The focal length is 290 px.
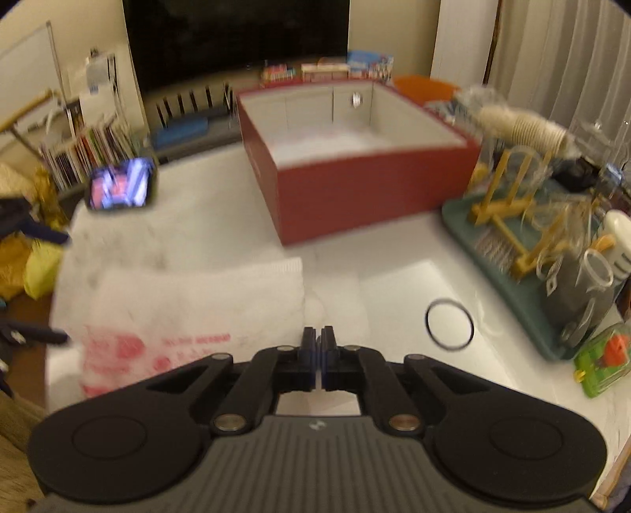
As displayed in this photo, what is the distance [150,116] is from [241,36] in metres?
0.639

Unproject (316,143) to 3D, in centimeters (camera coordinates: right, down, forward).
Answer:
(-0.4, -22.1, 47.3)

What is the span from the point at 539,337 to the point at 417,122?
0.364 m

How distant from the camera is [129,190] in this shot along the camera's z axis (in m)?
0.368

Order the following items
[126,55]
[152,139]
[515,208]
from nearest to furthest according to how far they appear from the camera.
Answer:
[515,208]
[126,55]
[152,139]

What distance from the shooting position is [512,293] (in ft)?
0.928

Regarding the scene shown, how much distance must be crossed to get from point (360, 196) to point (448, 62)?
1917 millimetres

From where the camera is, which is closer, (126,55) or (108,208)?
(108,208)

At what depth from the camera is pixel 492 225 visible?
355mm

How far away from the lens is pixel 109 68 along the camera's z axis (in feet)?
2.745

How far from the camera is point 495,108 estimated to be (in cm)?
44.1

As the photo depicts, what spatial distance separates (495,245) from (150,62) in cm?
161.0

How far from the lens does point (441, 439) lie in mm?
49

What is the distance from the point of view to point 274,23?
113.1 cm

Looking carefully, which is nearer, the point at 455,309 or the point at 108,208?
the point at 455,309

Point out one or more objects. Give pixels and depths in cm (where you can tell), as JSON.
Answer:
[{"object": "green tray", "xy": [509, 272], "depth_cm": 30.1}, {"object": "bag", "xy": [189, 312]}, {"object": "black ring", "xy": [450, 324]}]

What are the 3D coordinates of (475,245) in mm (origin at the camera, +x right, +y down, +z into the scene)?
(195, -33, 328)

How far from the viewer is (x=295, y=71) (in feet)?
4.594
